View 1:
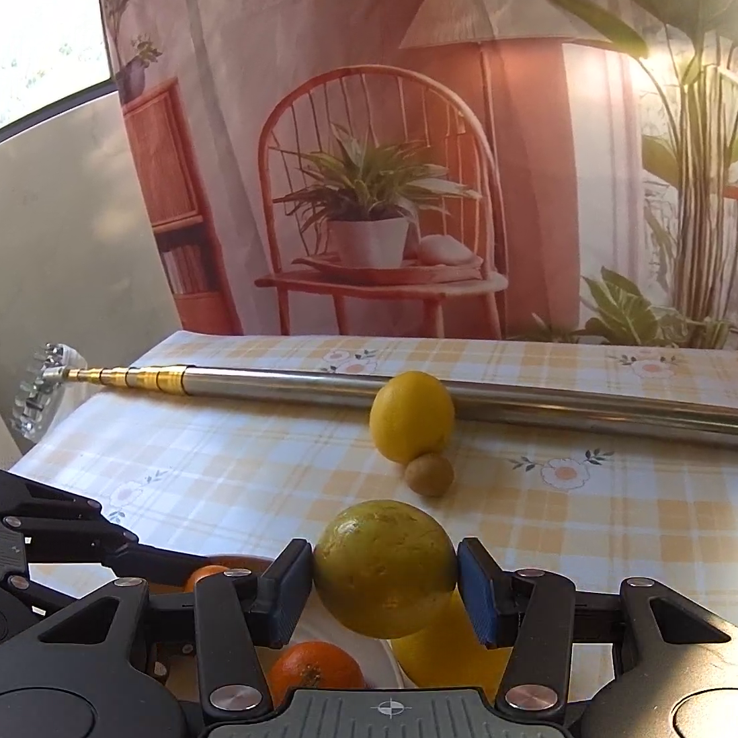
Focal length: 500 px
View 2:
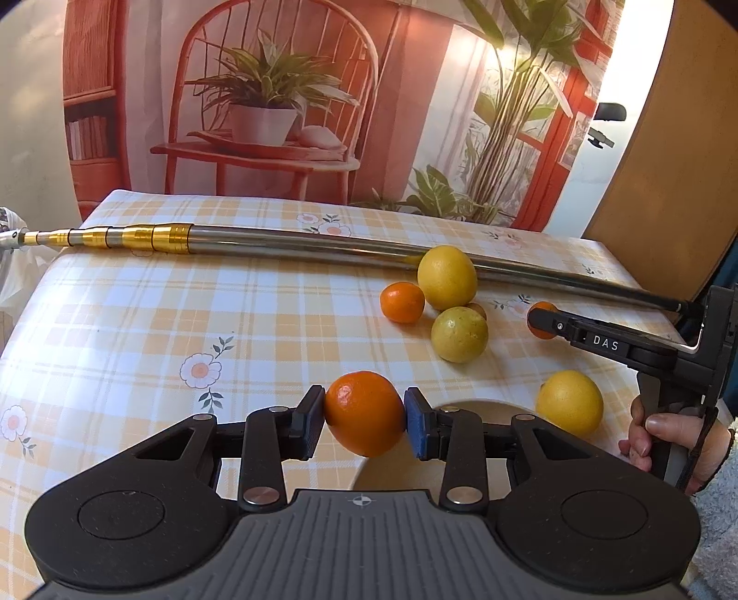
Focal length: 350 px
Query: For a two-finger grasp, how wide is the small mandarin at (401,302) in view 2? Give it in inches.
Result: 1.5 inches
